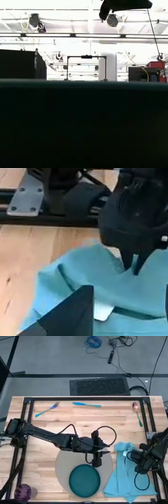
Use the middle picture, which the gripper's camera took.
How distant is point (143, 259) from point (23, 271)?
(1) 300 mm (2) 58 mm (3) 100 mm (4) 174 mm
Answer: 4
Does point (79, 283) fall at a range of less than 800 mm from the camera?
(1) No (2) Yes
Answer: 2
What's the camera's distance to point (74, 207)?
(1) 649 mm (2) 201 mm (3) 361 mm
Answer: 3
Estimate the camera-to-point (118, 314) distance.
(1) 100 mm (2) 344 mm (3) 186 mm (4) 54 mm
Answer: 2
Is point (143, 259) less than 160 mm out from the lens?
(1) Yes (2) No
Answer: 2
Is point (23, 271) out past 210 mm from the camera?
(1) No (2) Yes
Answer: 2
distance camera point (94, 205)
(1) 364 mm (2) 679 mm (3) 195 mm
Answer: 1
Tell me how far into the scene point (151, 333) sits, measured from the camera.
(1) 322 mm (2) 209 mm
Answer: 1
